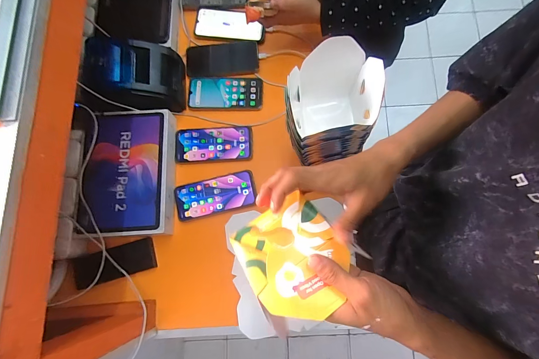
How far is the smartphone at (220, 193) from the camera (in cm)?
57.4
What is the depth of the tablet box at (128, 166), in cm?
56.4
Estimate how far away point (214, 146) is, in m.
0.593
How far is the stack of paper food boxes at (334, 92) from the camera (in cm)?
40.0
